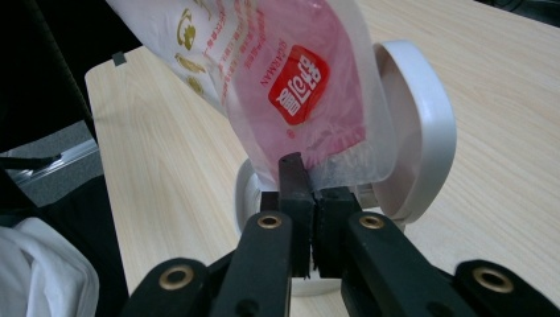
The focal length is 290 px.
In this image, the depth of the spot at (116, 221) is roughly 0.31 m.
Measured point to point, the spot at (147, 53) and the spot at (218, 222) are 0.39 m apart.
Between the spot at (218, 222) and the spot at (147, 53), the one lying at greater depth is the spot at (147, 53).
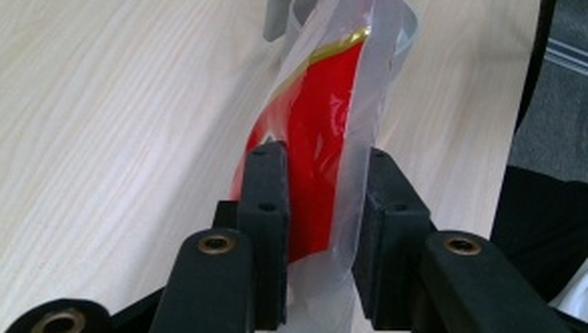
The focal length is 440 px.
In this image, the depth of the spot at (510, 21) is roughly 0.44 m.
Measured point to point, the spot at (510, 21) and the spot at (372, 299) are 0.44 m apart.
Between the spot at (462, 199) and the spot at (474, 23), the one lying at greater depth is the spot at (474, 23).
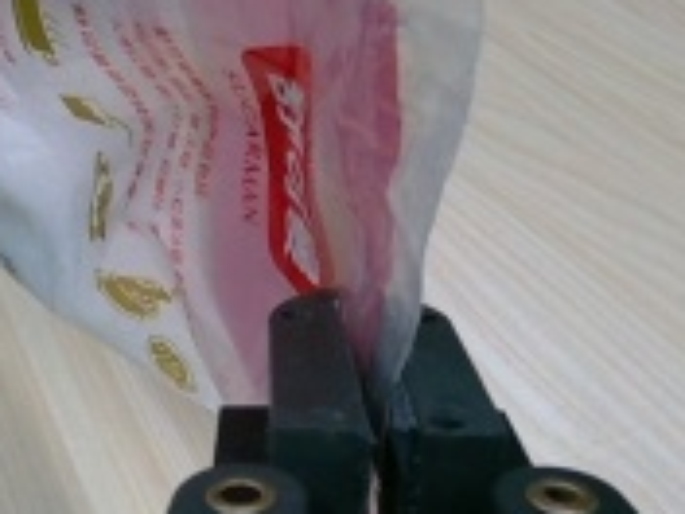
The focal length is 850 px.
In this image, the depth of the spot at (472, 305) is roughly 0.34 m.
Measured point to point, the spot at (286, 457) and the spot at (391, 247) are 0.03 m apart.
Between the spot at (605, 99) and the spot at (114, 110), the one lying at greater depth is the spot at (605, 99).
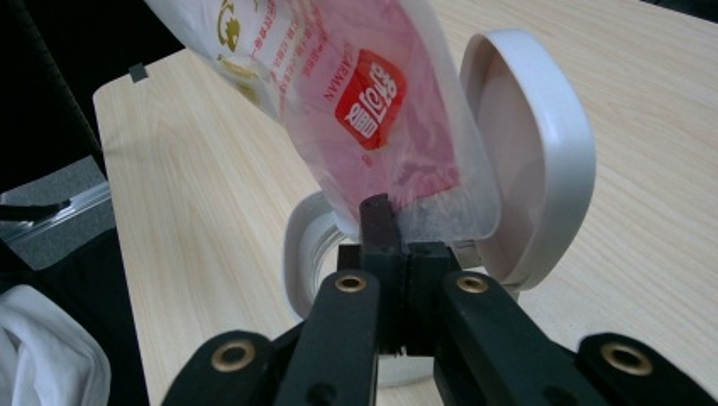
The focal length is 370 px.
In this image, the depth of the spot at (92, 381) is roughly 0.30 m.
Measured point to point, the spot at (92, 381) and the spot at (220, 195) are 0.19 m apart.
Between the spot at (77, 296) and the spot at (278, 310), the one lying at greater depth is the spot at (77, 296).
